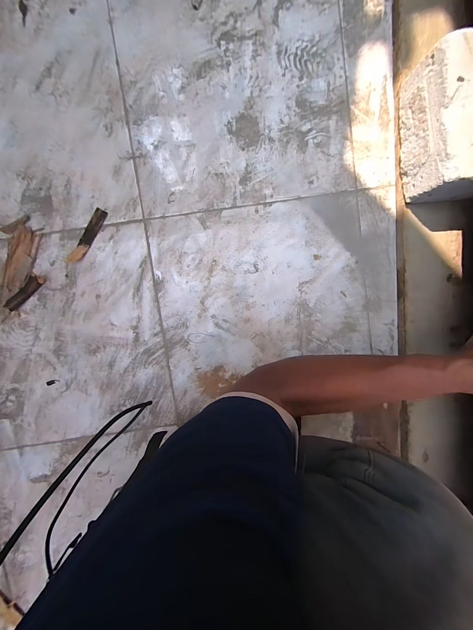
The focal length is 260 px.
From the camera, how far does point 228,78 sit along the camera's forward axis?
45.8 centimetres

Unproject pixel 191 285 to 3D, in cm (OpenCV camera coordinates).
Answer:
(-8.6, -5.7, 49.1)

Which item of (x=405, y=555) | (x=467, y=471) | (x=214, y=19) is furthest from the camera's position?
(x=467, y=471)

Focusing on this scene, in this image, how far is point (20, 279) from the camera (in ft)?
1.571

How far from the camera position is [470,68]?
0.352 m

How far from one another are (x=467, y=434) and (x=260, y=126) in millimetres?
690

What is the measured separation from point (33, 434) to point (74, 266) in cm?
34.3

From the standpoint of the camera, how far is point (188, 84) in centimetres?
45.8

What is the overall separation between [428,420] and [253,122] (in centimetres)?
65.0

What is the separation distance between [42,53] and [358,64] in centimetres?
55.4

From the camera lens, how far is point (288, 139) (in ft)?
1.543

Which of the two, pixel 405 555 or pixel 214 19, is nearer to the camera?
pixel 405 555

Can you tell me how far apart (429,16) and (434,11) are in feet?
0.034

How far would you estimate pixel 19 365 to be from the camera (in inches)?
19.48

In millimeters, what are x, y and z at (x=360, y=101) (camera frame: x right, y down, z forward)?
(224, -386, 466)

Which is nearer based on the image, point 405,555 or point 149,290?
point 405,555

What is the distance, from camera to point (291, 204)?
0.482 m

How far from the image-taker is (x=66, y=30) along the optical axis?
0.444 meters

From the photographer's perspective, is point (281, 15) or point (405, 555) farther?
point (281, 15)

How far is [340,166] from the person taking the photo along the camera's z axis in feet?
1.566

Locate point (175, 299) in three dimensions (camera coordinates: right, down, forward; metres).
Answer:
(-0.117, -0.030, 0.494)

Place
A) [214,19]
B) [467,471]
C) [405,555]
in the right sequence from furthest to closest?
[467,471], [214,19], [405,555]

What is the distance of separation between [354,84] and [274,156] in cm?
18.9
